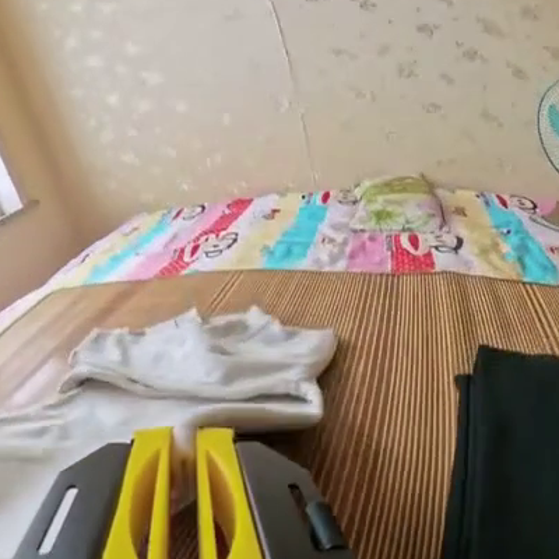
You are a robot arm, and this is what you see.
Depth reading at the point at (11, 358)?
=> The point at (11, 358) appears at a camera distance of 0.88m.
Which is more close to camera, the point at (115, 143) or the point at (49, 284)?
=> Of the two, the point at (115, 143) and the point at (49, 284), the one nearest the camera is the point at (49, 284).
Give the depth of the point at (241, 299) relative to the camera.
=> The distance between the lens and the point at (241, 299) is 0.92m.
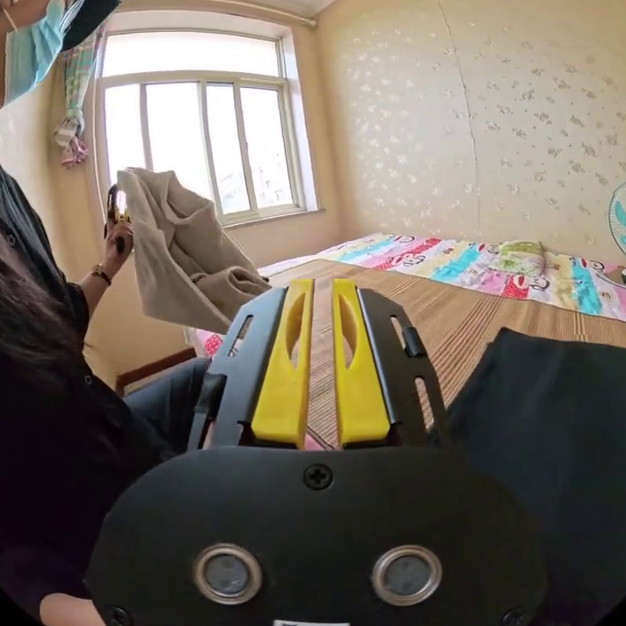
Depth reading at the point at (299, 121)?
=> The point at (299, 121) appears at a camera distance of 1.92m.
Which is more close to camera, the point at (323, 149) or the point at (461, 258)?
=> Of the two, the point at (323, 149) and the point at (461, 258), the one nearest the camera is the point at (461, 258).
Give the depth of the point at (338, 68) relative to the camera.
=> The distance between the lens and the point at (338, 68) is 1.62m.
